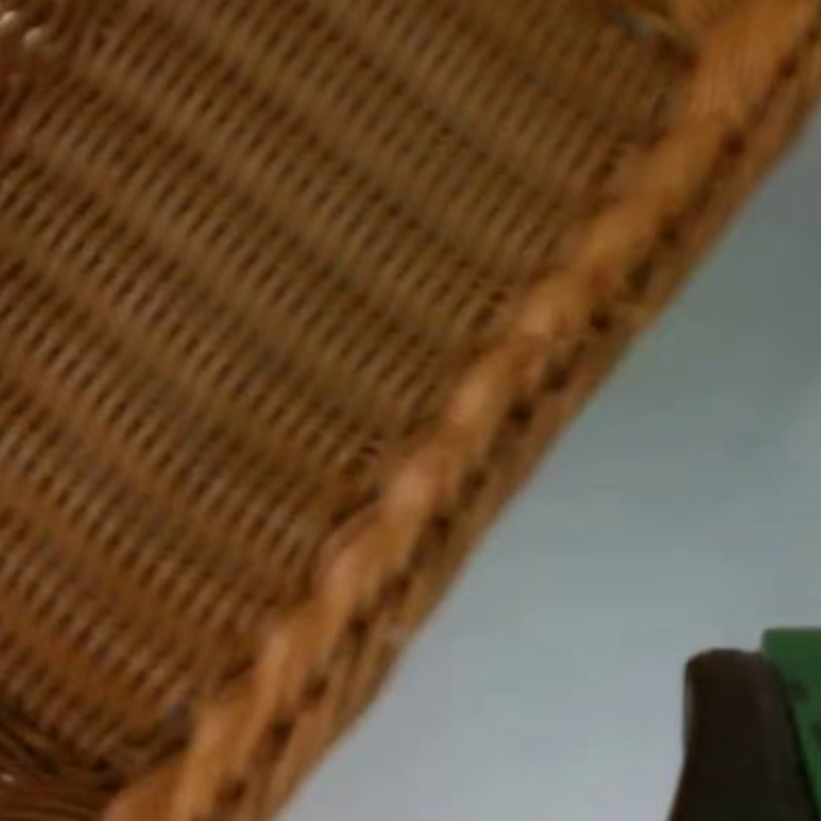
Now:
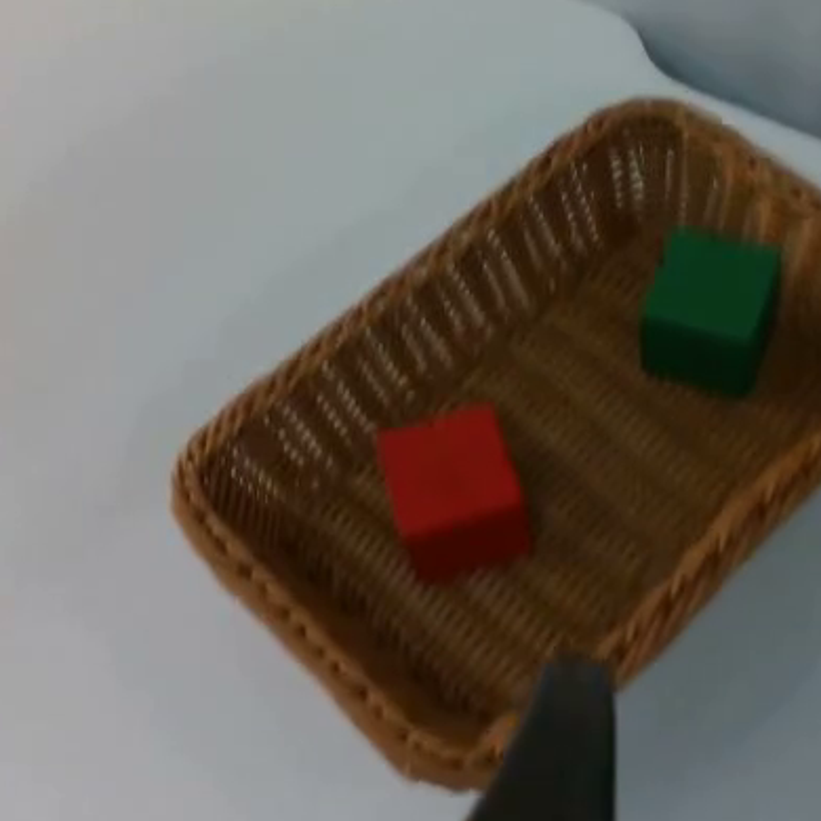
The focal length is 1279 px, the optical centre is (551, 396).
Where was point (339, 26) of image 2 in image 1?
out of view
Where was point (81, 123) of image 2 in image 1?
out of view
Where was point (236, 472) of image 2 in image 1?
out of view
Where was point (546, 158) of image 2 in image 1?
out of view
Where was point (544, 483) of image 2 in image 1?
[169, 321]
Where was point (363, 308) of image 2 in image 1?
out of view
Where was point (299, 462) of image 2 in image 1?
out of view
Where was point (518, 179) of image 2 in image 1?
out of view
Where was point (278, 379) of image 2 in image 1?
out of view
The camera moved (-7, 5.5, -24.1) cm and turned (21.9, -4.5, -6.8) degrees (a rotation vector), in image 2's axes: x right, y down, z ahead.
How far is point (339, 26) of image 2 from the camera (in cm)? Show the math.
Same point in image 1: out of view, so can't triangulate
Depth by eye ≈ 71.7 cm
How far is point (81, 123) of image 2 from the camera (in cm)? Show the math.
Same point in image 1: out of view, so can't triangulate
Depth by eye ≈ 69.6 cm
